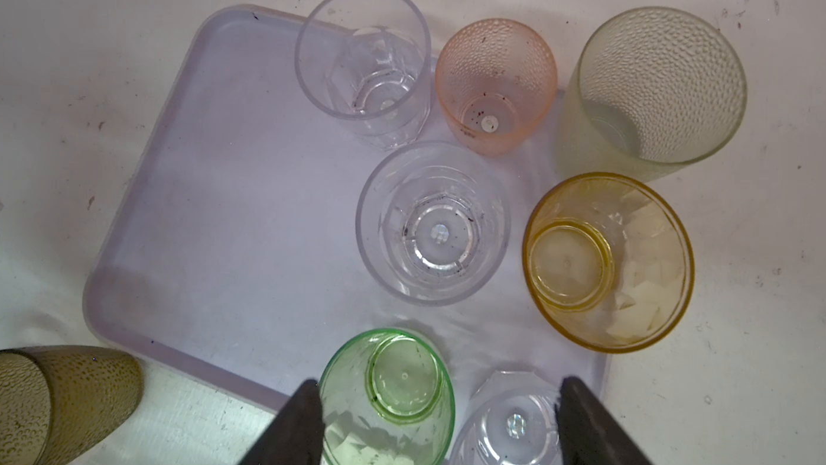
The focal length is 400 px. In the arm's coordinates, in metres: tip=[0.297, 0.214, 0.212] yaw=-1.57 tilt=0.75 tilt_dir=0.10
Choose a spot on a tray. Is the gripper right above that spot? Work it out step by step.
Tray: pixel (230, 284)
Going straight down, the gripper lands at: (456, 329)
Offset right in the image ~ -0.171 m
Offset up in the image ~ 0.031 m
Image right, in the arm's axes = (cos(yaw), sin(yaw)) = (cos(-1.57), sin(-1.57)) = (0.001, -1.000)
Image up, in the arm's axes = (-sin(yaw), cos(yaw)) = (1.000, 0.001)
Move = offset right * image right + offset up * image up = -0.171 * (0.001, -1.000) + 0.031 * (1.000, 0.001) = (0.031, 0.171) m
Target = tip + move = (0.297, 0.214) + (0.031, 0.171) = (0.328, 0.385) m
Distance to move = sqrt(0.031**2 + 0.171**2) = 0.174 m
Lined up (within 0.02 m)? 0.174 >= 0.02, so no
